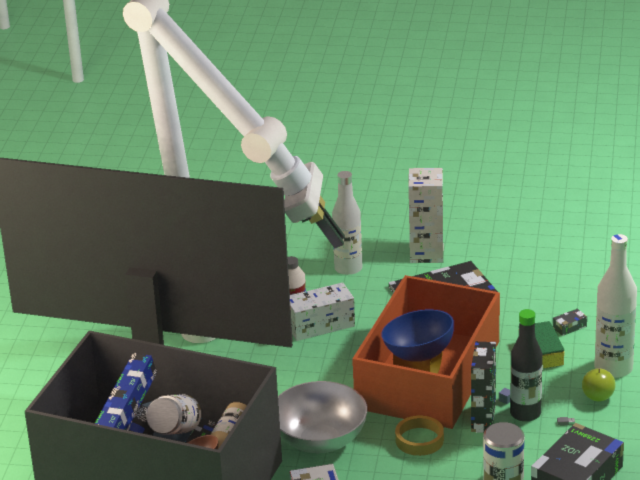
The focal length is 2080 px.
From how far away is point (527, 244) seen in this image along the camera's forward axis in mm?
4500

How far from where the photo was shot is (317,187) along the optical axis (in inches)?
154.25

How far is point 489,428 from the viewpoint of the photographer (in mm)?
3795

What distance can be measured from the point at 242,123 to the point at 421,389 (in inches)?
24.02

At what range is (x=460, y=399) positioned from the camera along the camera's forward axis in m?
3.993

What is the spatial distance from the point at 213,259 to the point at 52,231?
0.322 metres

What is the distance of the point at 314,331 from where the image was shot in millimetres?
4239

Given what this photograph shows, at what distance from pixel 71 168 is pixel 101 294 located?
0.283 m

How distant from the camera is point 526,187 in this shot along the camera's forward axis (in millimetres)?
4696

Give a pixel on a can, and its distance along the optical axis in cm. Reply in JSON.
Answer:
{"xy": [503, 452], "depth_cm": 375.8}

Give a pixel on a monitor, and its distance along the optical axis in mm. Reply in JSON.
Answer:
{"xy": [146, 251], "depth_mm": 3951}

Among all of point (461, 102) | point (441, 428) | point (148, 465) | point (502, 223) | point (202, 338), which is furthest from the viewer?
point (461, 102)

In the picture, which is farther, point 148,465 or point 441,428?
point 441,428

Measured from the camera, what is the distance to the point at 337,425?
398.9 centimetres

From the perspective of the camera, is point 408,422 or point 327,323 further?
point 327,323

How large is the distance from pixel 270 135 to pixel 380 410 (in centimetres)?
59.1

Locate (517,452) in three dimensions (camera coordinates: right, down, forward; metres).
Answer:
(0.357, 0.384, 3.767)

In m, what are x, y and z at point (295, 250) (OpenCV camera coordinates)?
(-0.053, 0.023, 4.518)

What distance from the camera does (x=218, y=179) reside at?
15.682 feet
